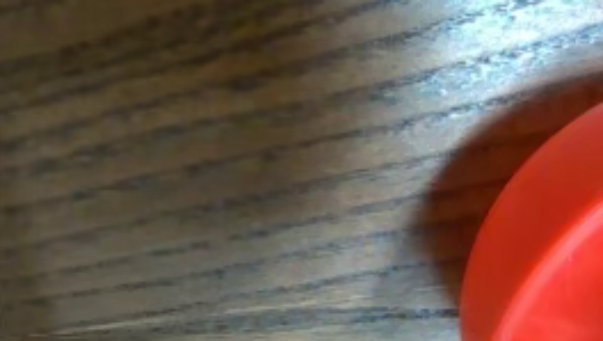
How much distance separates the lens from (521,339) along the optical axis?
0.10m

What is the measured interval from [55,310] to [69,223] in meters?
0.01

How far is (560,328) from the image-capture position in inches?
3.93

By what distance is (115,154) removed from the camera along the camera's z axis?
10.4 centimetres

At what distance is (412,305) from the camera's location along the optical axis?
0.357 ft

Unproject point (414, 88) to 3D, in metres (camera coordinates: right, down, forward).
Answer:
(0.015, -0.011, 0.100)

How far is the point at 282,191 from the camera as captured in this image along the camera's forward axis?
10.5 cm

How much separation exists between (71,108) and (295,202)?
0.106ft

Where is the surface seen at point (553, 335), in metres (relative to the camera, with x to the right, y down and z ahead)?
(0.035, 0.023, 0.100)

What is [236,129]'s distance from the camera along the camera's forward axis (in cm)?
10.3

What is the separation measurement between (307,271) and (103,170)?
0.03 metres

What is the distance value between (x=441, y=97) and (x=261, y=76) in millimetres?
24

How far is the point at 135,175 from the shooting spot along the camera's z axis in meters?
0.10

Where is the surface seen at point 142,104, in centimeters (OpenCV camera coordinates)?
(-2.1, -0.9, 10.2)

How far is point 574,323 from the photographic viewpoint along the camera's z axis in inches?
3.93

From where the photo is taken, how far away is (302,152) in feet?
0.34

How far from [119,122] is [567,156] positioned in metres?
0.06

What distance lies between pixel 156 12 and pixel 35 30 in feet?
0.05
